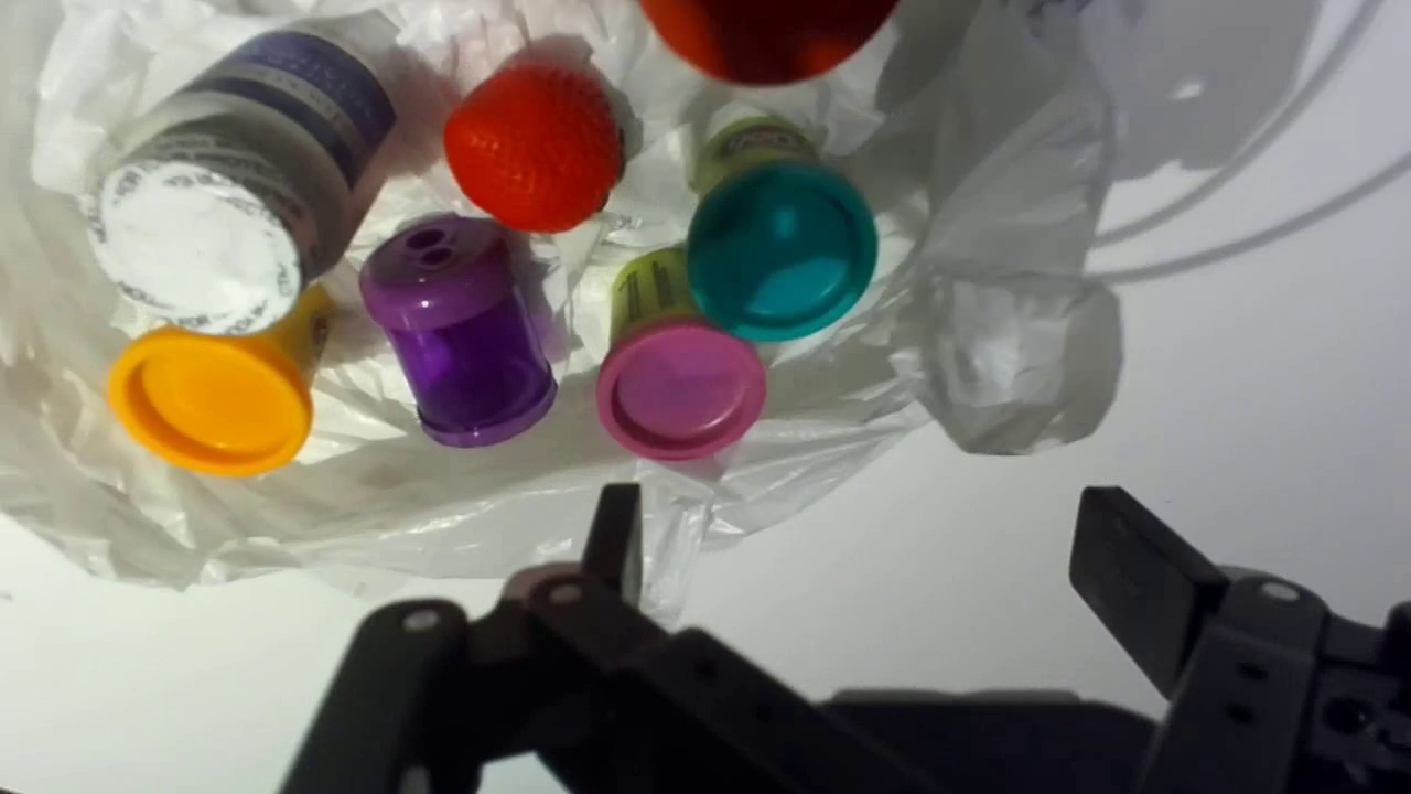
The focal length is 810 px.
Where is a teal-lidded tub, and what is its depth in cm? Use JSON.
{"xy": [783, 251], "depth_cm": 21.1}
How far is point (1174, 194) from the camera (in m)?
0.280
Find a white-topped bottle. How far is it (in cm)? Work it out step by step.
Location: (204, 243)
Opposite edges: (196, 78), (333, 265)
Size in the image = sqrt((333 - 196)**2 + (265 - 78)**2) = 232 px
Real size ~ 4.8 cm
Depth = focal length * real size / size in the image = 810 * 4.8 / 232 = 16.8 cm
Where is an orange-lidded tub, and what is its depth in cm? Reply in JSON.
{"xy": [215, 403], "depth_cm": 23.0}
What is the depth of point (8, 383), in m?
0.219
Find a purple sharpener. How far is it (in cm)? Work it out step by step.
Location: (463, 342)
Opposite edges: (423, 218), (489, 444)
Size in the image = sqrt((489 - 423)**2 + (444 - 218)**2) = 235 px
Real size ~ 7.1 cm
Depth = focal length * real size / size in the image = 810 * 7.1 / 235 = 24.5 cm
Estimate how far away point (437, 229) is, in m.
0.240
